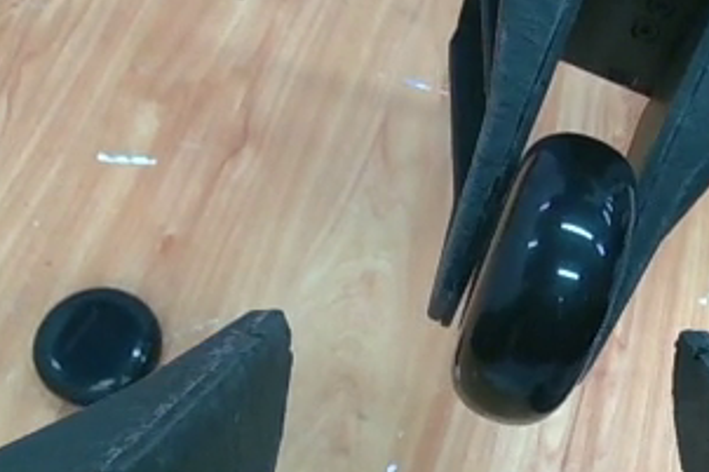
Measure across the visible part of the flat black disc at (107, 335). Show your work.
Real span ~ 4.8 cm
Edge pixels: (38, 371), (153, 313)
Apparent span = sqrt((153 - 38)**2 + (371 - 313)**2) = 129 px
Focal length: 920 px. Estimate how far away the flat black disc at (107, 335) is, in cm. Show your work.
Depth = focal length * real span / apparent span = 920 * 4.8 / 129 = 34.2 cm
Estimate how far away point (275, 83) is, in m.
0.450
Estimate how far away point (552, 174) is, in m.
0.146
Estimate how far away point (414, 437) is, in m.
0.381
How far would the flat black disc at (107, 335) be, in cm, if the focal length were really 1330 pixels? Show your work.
Depth = focal length * real span / apparent span = 1330 * 4.8 / 129 = 49.5 cm
